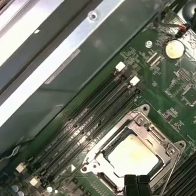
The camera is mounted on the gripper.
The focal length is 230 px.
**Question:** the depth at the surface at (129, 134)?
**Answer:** 242mm.

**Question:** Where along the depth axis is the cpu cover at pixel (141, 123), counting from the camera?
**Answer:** 239mm.

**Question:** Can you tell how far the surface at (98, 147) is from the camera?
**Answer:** 250mm.

